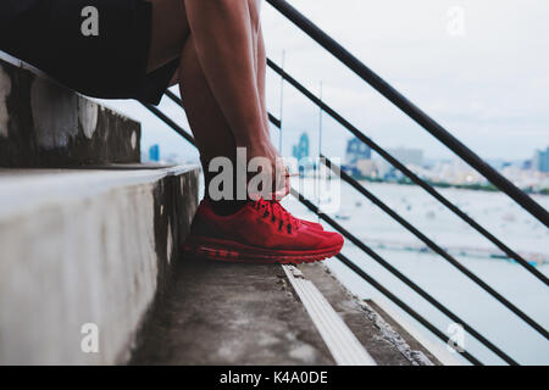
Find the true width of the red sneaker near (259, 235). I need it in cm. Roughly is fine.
12
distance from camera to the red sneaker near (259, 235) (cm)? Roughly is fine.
108
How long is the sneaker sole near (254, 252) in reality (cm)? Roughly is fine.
29
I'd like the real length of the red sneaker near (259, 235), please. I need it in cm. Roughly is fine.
28
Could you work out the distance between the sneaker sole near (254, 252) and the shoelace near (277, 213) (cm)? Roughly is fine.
9
